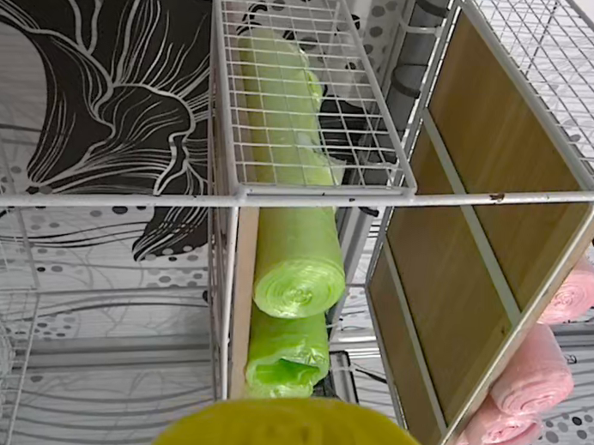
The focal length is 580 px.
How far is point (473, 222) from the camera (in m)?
0.375
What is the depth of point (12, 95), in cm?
51.8
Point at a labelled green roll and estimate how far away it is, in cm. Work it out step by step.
Pixel: (289, 343)
Opposite edges: (248, 351), (328, 359)
Span in pixels = √((328 - 248)² + (359 - 351)²) = 80 px
Physical span ≈ 4.3 cm
Depth = focal length · physical span / span in pixels = 580 · 4.3 / 80 = 31.2 cm
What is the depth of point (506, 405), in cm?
36.7
